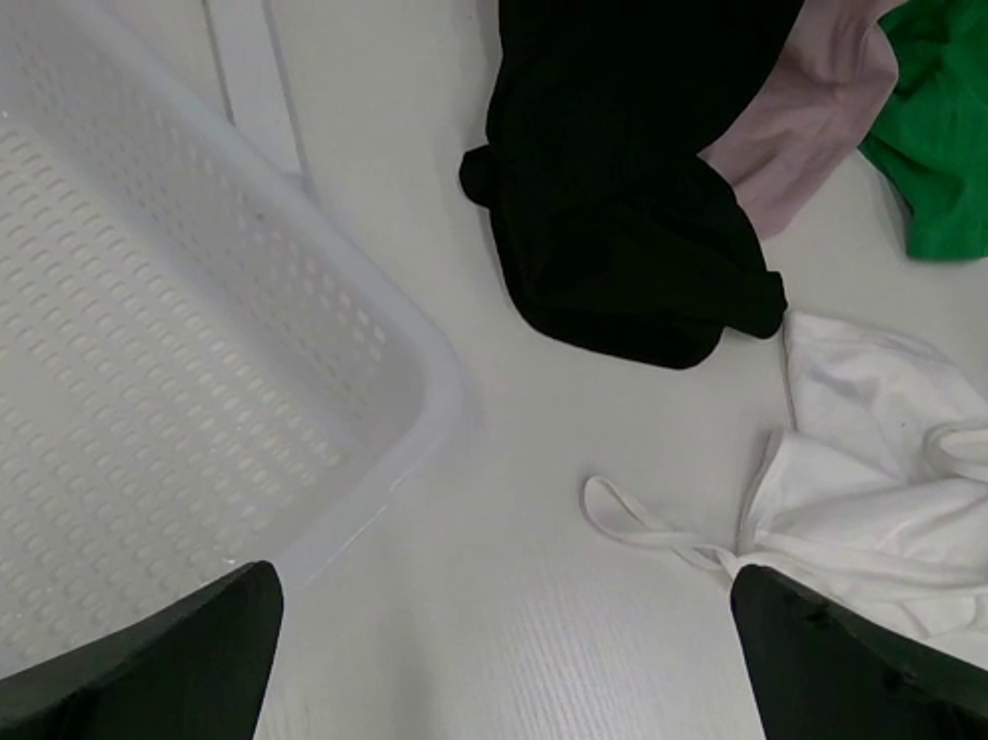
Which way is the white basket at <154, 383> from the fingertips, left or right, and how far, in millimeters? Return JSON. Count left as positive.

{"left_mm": 184}

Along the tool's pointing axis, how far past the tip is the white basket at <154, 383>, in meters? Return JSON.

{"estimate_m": 0.206}

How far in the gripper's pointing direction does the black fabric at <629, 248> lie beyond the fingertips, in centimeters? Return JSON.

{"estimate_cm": 27.6}

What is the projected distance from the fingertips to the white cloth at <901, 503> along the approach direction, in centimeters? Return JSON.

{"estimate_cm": 17.9}

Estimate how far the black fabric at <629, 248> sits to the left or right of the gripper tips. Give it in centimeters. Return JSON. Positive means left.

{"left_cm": -5.5}

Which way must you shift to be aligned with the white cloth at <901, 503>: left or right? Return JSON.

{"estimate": "right"}

